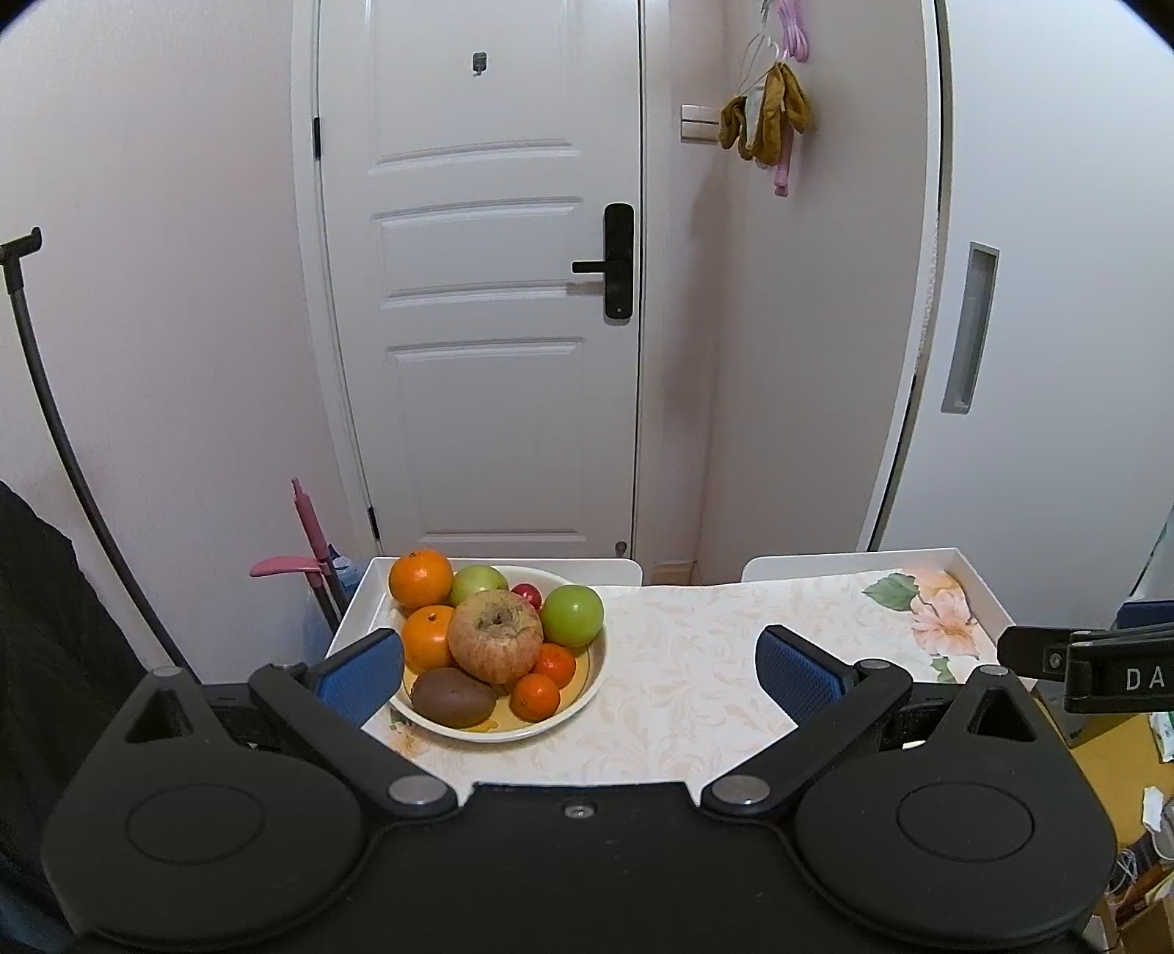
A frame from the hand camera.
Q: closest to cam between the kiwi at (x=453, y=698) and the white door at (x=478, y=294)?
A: kiwi
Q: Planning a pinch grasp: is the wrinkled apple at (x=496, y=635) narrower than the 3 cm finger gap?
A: no
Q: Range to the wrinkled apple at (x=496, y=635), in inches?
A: 15.3
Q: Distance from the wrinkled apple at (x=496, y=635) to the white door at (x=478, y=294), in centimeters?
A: 106.0
